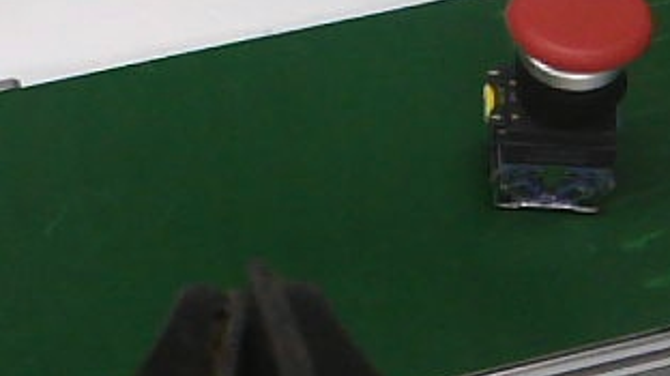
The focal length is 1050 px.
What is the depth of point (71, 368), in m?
0.314
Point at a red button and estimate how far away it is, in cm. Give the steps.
Position in the image: (580, 26)
Edges: (507, 23), (653, 23)
Span in the image = 653 - 507 = 146 px
Physical span ≈ 3.8 cm
Depth = focal length * physical span / span in the image = 1050 * 3.8 / 146 = 27.3 cm
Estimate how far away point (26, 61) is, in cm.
48.7
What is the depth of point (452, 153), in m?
0.353
